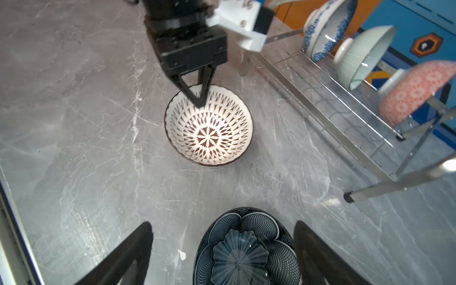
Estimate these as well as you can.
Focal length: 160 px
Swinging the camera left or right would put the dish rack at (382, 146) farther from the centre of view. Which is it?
left
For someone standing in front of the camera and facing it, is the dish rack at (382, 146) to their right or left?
left
